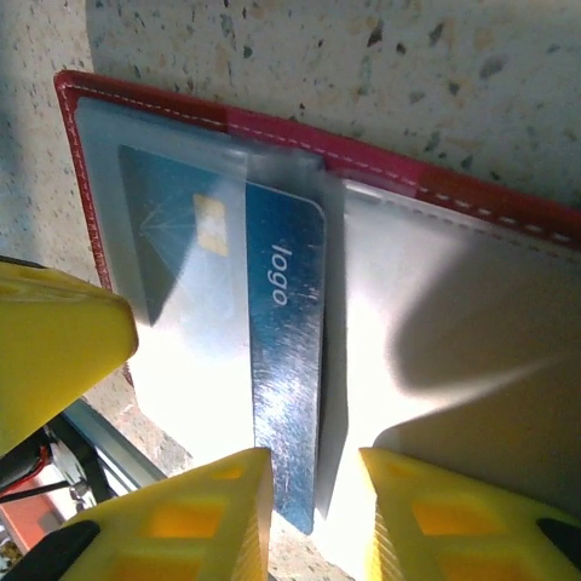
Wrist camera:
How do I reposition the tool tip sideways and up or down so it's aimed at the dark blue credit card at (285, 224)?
left 0.5 centimeters and up 4.8 centimeters

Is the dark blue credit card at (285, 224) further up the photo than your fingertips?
yes

